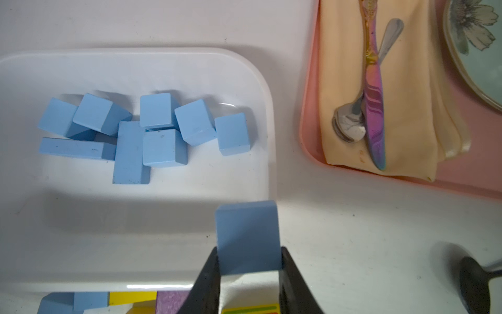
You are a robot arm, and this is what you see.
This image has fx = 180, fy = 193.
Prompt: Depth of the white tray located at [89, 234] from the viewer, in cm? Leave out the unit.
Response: 18

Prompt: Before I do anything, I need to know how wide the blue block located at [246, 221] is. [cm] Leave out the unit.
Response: 3

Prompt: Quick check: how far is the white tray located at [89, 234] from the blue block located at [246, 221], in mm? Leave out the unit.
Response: 193

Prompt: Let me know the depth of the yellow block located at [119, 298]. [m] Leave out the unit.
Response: 0.16

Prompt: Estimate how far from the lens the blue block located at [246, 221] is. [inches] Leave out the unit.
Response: 3

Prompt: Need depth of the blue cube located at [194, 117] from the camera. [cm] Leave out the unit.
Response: 17

